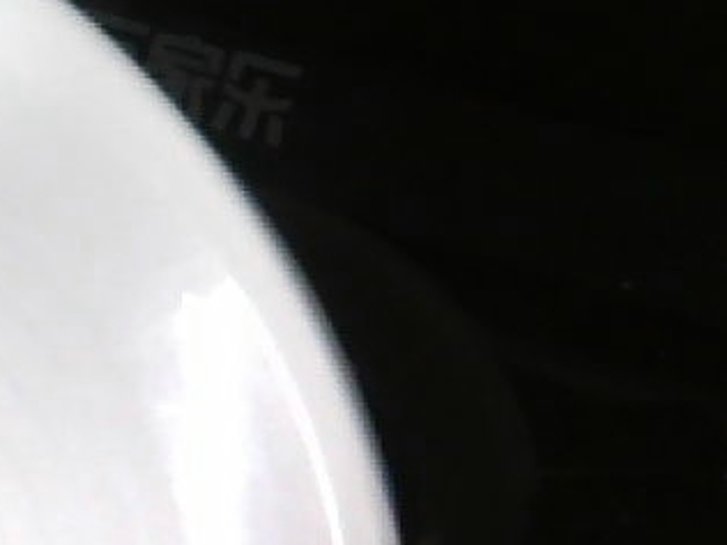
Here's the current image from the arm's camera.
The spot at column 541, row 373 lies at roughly 18cm from the camera.
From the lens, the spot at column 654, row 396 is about 18cm away.
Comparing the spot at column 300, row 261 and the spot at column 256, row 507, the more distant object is the spot at column 300, row 261.
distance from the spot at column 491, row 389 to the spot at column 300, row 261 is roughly 4cm
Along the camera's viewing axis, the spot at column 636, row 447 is 18cm out.
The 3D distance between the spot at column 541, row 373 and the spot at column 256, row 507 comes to 7cm.
